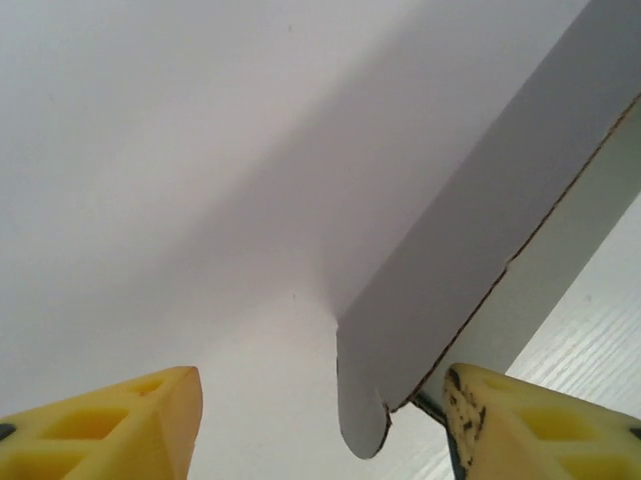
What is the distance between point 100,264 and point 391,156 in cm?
18.5

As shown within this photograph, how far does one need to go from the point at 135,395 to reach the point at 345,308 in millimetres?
158

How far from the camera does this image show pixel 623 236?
0.220 meters

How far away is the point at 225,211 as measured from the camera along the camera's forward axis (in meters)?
0.234

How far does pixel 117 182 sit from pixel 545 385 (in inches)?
10.78

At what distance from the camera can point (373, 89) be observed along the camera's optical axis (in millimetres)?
238

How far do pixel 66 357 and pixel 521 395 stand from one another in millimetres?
244

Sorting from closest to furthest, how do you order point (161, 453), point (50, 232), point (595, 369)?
point (161, 453) < point (595, 369) < point (50, 232)

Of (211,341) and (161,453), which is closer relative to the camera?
(161,453)

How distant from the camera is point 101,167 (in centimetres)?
24.1

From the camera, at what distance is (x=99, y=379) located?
22.6cm

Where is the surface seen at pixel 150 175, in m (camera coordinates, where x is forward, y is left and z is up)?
(0.239, 0.101, 0.039)

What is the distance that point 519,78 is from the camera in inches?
9.25

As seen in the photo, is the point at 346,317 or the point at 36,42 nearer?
the point at 346,317

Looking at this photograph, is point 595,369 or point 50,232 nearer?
point 595,369

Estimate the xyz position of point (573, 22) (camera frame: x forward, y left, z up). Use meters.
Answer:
(0.237, -0.157, 0.133)

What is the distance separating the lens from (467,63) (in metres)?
0.237

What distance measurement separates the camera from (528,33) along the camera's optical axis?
0.238 m

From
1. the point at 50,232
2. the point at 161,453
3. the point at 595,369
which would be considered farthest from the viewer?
the point at 50,232

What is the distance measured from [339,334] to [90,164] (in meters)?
0.184

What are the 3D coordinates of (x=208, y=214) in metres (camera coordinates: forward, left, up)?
(0.234, 0.064, 0.015)

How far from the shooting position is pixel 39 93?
0.817 feet

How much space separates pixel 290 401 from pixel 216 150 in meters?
0.153
